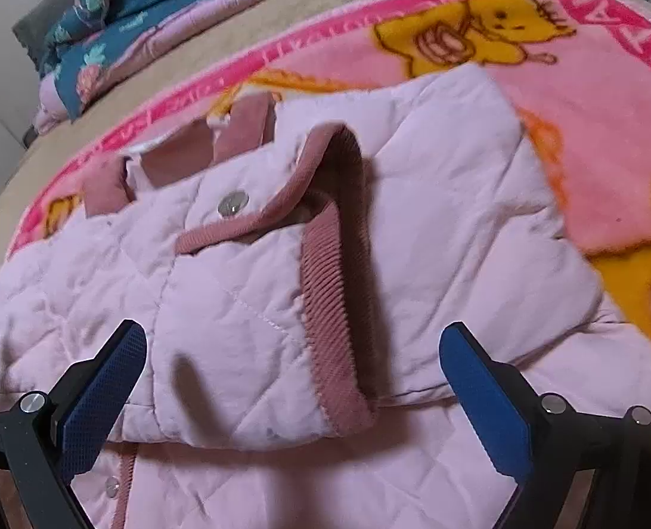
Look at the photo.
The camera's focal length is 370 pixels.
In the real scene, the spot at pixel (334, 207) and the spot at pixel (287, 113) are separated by 190mm, point to point.
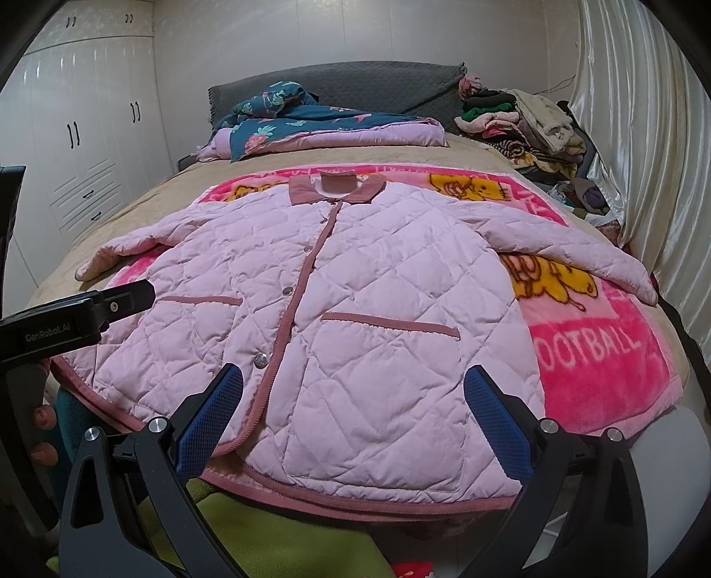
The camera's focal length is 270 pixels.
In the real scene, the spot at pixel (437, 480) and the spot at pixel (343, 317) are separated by 180mm, point to point.
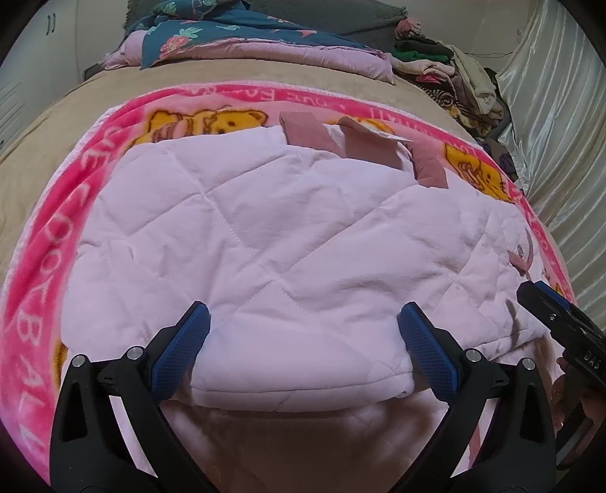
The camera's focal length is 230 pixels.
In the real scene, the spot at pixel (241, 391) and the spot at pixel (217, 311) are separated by 36mm, point to point.
